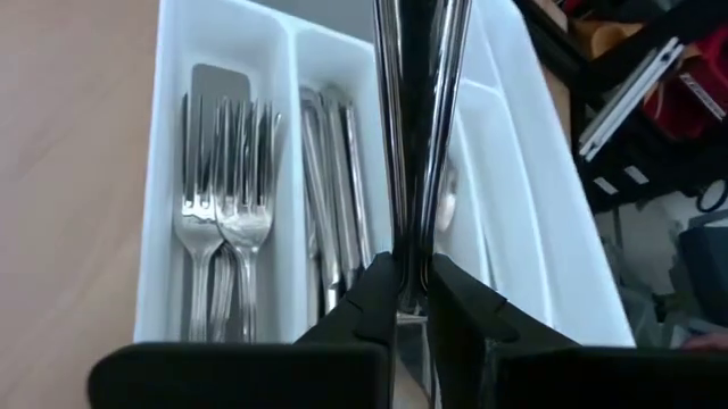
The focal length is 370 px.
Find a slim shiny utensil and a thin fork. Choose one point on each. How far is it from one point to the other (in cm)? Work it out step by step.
Slim shiny utensil: pixel (196, 228), depth ~ 16.6 cm
Thin fork: pixel (243, 193), depth ~ 18.0 cm
Gap across the image ~ 2.4 cm
Depth gap = 18.0 - 16.6 = 1.4 cm
Straight-line distance = sqrt(gap across the image**2 + depth gap**2) = sqrt(2.4**2 + 1.4**2) = 2.8 cm
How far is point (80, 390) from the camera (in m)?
0.143
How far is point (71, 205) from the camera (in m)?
0.161
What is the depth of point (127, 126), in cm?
18.5
